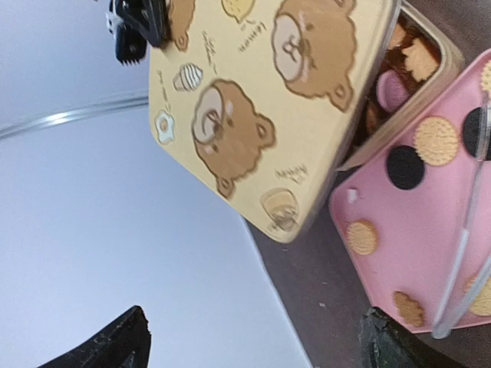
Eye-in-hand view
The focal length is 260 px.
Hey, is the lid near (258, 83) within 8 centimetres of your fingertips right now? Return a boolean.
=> false
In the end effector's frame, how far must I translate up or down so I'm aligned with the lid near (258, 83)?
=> up by 8.6 centimetres
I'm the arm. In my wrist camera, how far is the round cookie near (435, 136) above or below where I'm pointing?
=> up by 5.3 centimetres
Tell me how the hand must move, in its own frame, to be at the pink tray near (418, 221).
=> right by 18.0 centimetres / down by 4.3 centimetres / forward by 14.6 centimetres
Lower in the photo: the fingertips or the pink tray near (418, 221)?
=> the fingertips
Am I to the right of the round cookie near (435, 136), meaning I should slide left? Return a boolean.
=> false
